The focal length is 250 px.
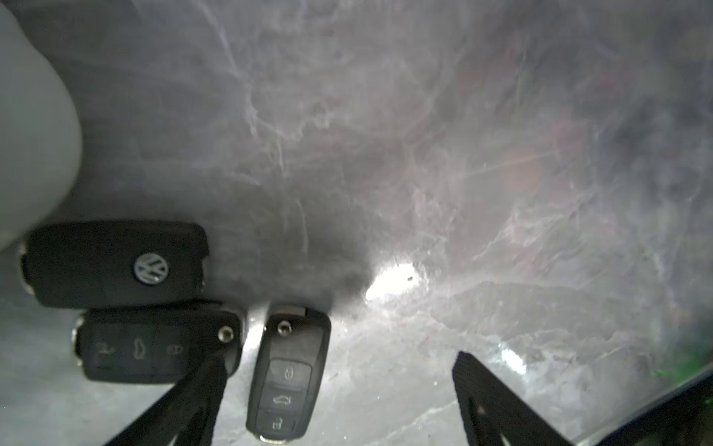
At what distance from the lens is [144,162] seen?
113mm

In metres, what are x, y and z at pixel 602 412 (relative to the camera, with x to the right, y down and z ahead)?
(0.197, 0.134, 0.190)

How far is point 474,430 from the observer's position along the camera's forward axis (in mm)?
78

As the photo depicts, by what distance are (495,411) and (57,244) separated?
16.0cm

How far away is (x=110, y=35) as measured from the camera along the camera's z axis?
0.10 m

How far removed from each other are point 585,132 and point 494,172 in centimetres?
7.1

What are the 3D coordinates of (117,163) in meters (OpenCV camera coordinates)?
(-0.101, -0.025, 0.111)

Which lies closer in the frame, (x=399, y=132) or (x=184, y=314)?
(x=184, y=314)

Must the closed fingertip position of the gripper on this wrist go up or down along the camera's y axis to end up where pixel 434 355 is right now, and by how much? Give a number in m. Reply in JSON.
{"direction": "down", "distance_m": 0.026}

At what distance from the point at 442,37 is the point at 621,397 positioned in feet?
0.91

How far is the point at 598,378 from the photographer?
18.5 centimetres

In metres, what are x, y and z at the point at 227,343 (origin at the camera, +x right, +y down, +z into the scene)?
(-0.054, 0.051, 0.115)

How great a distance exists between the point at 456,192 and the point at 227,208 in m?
0.12

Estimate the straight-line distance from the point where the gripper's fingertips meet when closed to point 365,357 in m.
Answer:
0.06

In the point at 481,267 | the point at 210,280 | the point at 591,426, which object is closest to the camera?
the point at 210,280

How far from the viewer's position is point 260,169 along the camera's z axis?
12.2 centimetres

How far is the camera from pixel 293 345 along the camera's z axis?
0.12 metres

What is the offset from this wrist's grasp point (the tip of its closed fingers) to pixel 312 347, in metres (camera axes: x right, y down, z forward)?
(-0.016, 0.006, 0.026)

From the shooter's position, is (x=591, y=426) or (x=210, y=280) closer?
(x=210, y=280)

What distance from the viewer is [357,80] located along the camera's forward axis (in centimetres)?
12.7

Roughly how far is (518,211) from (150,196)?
0.20 meters

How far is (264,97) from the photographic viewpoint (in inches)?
4.71

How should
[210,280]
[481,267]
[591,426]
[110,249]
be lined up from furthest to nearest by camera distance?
[591,426]
[481,267]
[210,280]
[110,249]

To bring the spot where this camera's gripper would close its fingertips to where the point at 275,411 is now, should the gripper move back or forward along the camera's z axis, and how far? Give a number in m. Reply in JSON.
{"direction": "forward", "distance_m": 0.026}

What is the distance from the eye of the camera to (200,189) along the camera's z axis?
118 millimetres

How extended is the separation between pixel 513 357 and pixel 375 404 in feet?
0.32
